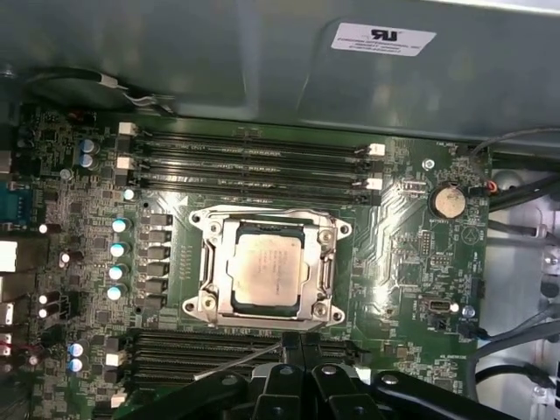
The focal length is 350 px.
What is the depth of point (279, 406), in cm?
8.7
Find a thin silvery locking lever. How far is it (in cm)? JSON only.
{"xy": [237, 362], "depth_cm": 21.4}
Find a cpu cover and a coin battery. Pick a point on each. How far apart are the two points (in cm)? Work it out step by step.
Cpu cover: pixel (325, 278), depth ≈ 21.6 cm
Coin battery: pixel (448, 201), depth ≈ 22.0 cm
Difference across the image ≈ 9.2 cm
Depth difference = 22.0 - 21.6 = 0.4 cm
Total distance = sqrt(difference across the image^2 + depth difference^2) = sqrt(9.2^2 + 0.4^2) = 9.2 cm
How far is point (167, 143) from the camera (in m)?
0.215
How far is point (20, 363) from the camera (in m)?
0.211
